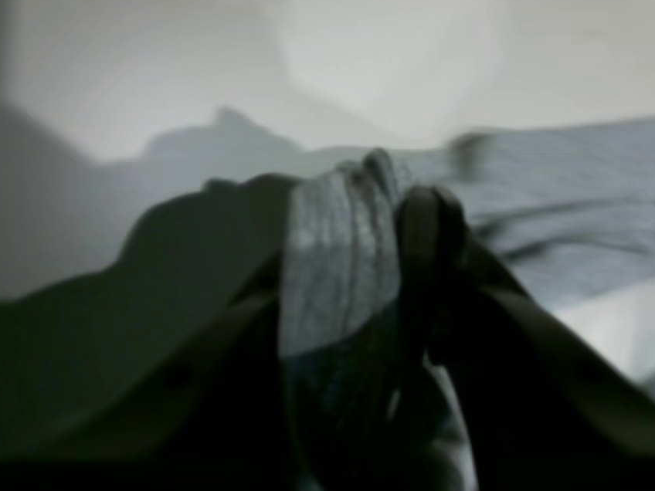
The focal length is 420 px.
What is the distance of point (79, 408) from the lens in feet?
0.496

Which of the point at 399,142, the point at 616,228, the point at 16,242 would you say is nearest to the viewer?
the point at 16,242

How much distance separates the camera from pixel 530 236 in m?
0.228

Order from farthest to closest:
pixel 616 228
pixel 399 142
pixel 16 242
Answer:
pixel 616 228 > pixel 399 142 > pixel 16 242

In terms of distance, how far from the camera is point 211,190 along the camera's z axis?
0.162 metres

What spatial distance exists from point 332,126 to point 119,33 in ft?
0.260

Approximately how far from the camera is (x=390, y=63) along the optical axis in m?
0.189

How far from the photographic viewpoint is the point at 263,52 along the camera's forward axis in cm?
16.4

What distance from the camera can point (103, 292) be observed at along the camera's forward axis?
151 millimetres

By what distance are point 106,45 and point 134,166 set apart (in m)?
0.038

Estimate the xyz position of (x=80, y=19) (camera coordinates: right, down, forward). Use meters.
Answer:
(-0.076, -0.070, 0.141)

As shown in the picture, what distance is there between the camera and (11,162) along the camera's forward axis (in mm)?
137

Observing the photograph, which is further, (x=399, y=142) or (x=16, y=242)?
(x=399, y=142)

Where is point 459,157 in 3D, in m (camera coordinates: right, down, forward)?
(0.068, -0.045, 0.210)

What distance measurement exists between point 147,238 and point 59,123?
0.043 m

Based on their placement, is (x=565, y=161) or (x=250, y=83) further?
(x=565, y=161)

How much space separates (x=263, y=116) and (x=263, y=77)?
1.5cm

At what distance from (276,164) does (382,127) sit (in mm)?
54

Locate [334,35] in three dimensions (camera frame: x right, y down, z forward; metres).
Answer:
(0.003, -0.088, 0.176)

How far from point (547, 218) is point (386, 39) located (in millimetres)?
137

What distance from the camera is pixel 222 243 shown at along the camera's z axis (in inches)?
6.51

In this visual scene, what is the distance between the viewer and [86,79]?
14.3cm

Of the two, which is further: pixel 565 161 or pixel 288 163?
pixel 565 161
